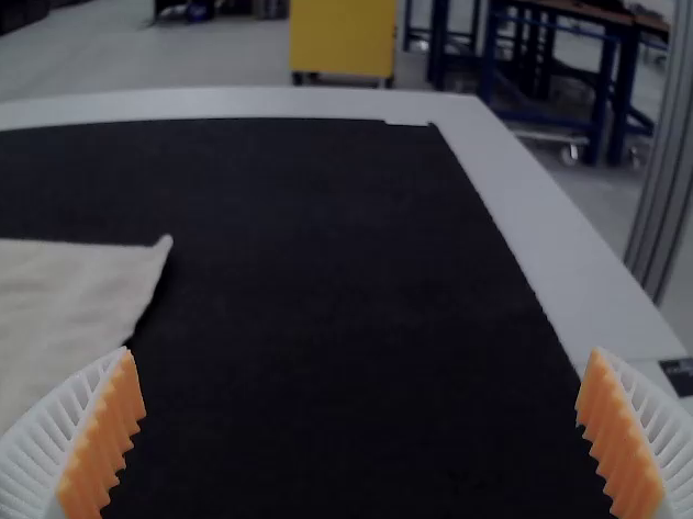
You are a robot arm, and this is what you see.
Along the camera's viewing axis, point <540, 349> is 0.433 metres out.
Point <369, 271> sits 0.521 metres from the camera.
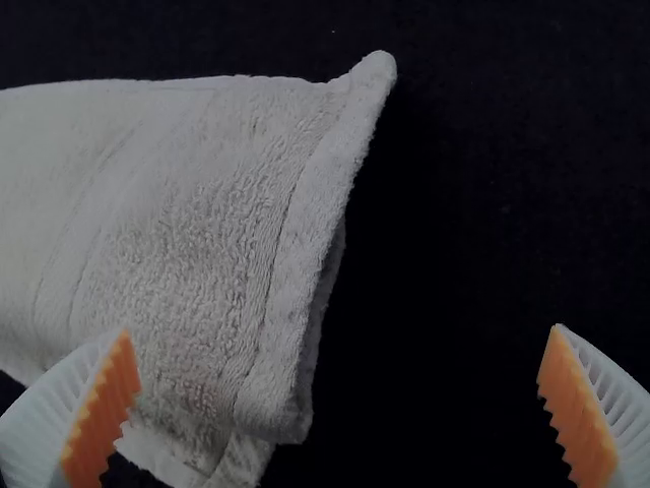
Along the camera's viewing axis, point <261, 46> is 0.192 metres out.
Point <603, 146> sits 0.138 metres from the camera.
